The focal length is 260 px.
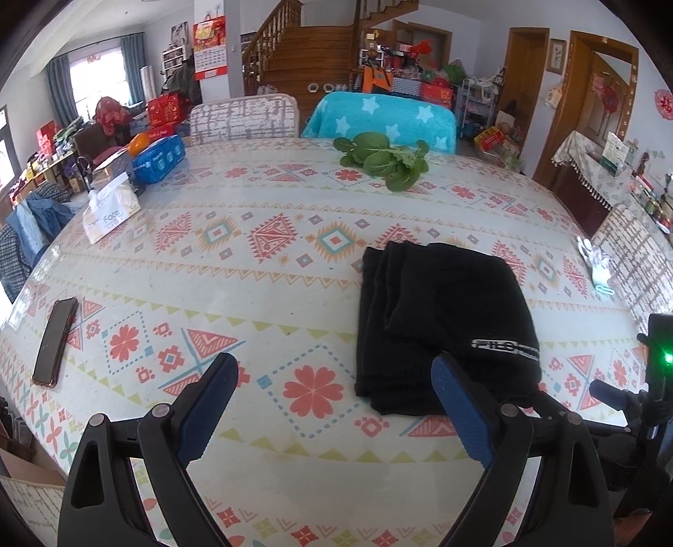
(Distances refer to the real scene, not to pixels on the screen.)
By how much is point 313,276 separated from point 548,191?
0.80 meters

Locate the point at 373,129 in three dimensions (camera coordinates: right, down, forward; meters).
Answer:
(0.118, -0.470, 0.689)

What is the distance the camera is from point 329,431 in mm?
203

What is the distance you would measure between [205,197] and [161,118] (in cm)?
259.9

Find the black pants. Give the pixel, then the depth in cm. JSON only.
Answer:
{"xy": [446, 324], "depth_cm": 20.5}

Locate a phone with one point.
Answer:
(55, 341)

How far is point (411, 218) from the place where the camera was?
405 millimetres

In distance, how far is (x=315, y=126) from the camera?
0.73 m

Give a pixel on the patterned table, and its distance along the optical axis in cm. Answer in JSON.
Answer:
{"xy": [253, 274], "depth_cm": 31.7}

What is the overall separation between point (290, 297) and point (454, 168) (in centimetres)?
54.3

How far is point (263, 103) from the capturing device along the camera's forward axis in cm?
66.1

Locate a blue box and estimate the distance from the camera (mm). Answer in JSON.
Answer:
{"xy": [160, 158], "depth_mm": 486}

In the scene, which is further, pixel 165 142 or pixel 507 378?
pixel 165 142

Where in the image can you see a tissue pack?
(112, 211)

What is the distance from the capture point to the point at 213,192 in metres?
0.45

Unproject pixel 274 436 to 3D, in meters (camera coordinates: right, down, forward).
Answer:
(-0.054, 0.136, 0.196)

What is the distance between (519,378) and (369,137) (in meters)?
0.48

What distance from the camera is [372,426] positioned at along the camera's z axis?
0.21m

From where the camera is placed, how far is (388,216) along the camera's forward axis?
0.41m

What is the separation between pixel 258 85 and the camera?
252.8cm

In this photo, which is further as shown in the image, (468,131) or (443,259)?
(468,131)

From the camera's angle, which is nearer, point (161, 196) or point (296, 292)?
point (296, 292)
